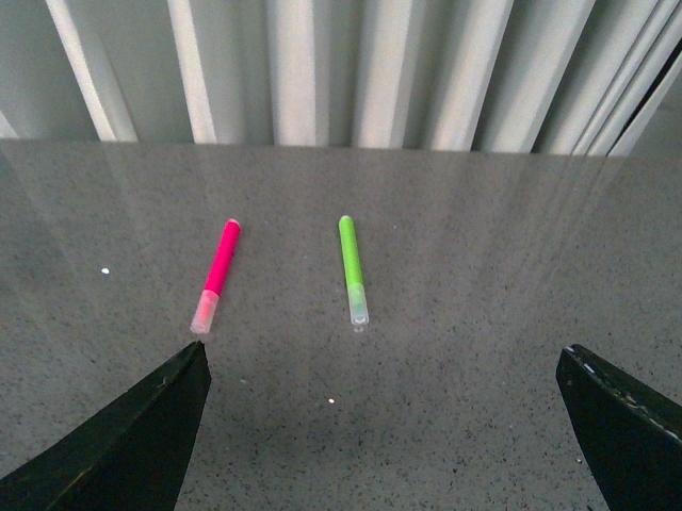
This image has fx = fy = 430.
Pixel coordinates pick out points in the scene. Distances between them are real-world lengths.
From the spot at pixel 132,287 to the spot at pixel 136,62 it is 0.309 meters.
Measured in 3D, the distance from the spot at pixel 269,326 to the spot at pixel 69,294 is 0.182 meters.
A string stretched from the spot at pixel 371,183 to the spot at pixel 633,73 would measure 0.351 meters.
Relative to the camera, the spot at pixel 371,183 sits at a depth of 0.531 meters.
